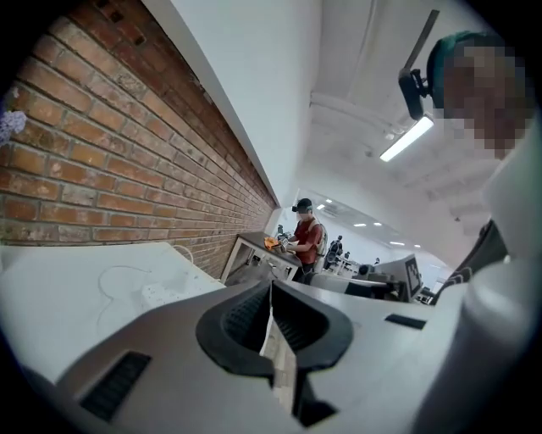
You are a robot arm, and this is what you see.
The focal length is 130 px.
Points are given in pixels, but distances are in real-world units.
Euclidean the point at column 223, row 225–the point at column 211, row 213: 25.2 centimetres
the point at column 371, row 172 to the point at column 245, row 150 dist: 326.2 centimetres
depth to the point at column 178, row 153: 44.1 centimetres
the point at column 371, row 172 distance from lens: 261.2 centimetres
